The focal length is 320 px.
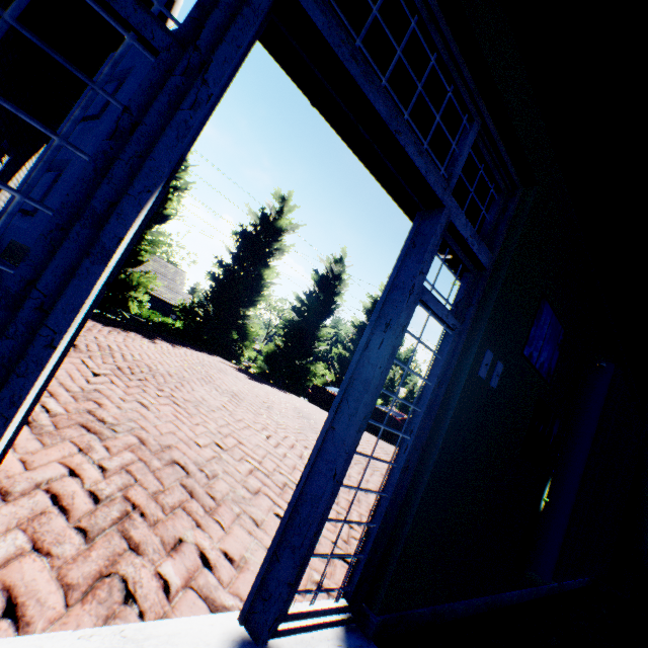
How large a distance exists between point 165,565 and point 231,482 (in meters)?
1.29

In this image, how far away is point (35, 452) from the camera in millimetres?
2123

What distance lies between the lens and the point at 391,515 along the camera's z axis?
1.85 meters

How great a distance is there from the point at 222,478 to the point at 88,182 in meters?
2.80

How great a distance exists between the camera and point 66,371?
383cm

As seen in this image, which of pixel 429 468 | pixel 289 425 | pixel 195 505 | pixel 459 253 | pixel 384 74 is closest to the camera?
pixel 429 468

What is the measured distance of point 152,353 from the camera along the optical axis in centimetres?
715

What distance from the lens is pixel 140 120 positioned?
90 cm

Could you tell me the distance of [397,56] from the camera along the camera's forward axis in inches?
94.3

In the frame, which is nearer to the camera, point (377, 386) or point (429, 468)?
point (377, 386)

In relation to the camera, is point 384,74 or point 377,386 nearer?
point 377,386

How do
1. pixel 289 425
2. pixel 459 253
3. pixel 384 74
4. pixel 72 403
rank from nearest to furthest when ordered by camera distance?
pixel 459 253 → pixel 384 74 → pixel 72 403 → pixel 289 425

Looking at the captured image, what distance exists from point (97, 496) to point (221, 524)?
809 mm

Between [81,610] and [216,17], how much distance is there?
2182 millimetres

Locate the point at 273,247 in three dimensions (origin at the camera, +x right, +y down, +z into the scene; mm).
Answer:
(-2951, -4501, 19078)

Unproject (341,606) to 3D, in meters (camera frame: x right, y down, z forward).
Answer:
(0.09, 1.51, 1.72)

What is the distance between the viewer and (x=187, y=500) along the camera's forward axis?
2.38 meters

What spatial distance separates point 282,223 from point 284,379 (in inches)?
378

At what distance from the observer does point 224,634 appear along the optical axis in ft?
4.41

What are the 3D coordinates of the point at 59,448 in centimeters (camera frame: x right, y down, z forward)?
(-187, 87, 229)

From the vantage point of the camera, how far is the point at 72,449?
2348 mm

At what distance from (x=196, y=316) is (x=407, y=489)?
1710 cm

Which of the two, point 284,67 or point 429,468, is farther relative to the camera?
point 284,67
